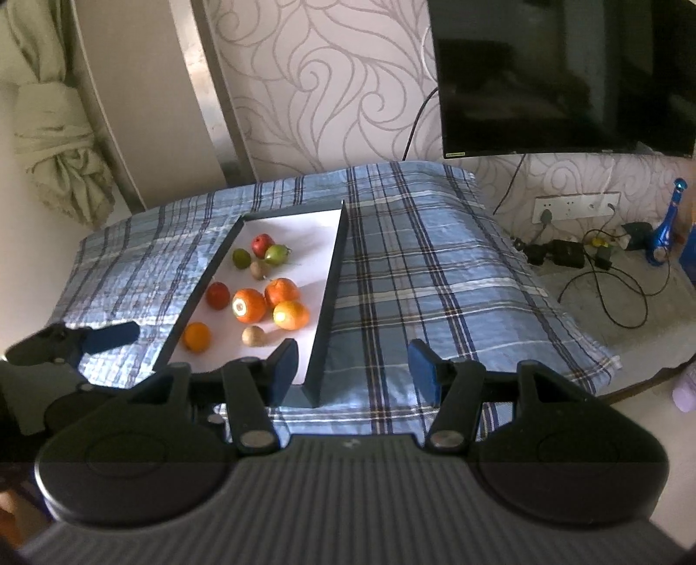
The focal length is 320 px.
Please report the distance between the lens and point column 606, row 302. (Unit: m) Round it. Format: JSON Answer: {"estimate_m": 0.69}
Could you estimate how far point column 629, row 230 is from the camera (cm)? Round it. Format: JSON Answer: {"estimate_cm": 80}
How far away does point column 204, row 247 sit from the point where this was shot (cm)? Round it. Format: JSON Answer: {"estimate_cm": 52}
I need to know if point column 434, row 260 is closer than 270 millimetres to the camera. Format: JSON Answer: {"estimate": false}
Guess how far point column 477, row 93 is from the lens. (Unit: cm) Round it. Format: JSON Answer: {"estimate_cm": 56}
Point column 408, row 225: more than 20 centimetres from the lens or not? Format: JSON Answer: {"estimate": true}
